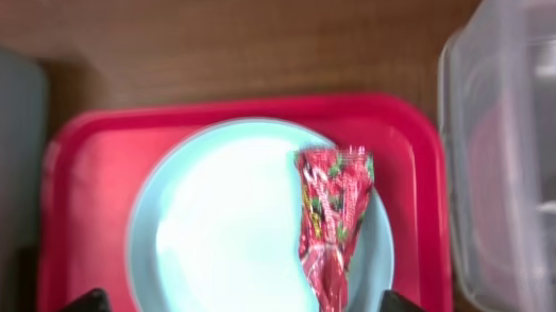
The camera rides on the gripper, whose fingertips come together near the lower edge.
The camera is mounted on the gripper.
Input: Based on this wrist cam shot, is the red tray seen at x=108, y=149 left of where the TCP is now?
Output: Yes.
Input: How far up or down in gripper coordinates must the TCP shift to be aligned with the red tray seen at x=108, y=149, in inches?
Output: 1 in down.
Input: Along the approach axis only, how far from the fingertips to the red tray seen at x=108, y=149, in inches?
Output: Roughly 8 in.
